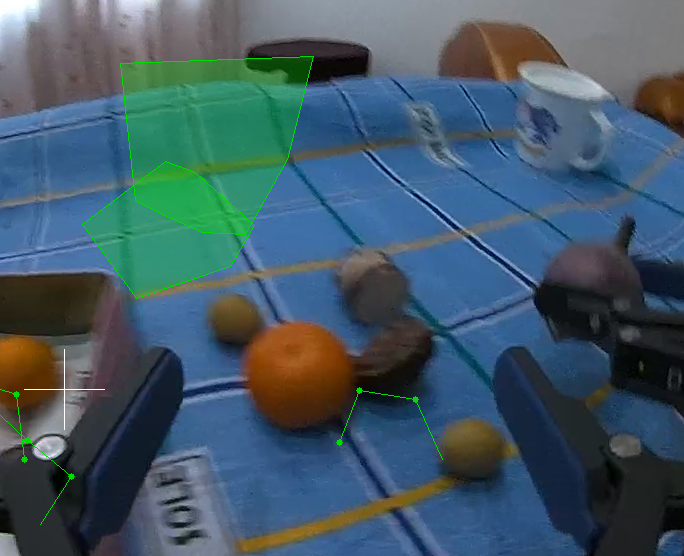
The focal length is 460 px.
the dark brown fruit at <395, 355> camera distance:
197 millimetres
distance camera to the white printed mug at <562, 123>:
405 millimetres
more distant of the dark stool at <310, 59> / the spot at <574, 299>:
the dark stool at <310, 59>
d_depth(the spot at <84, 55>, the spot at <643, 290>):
975 millimetres
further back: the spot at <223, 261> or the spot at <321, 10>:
the spot at <321, 10>
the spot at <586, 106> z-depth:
387 millimetres
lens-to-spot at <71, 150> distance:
354 millimetres
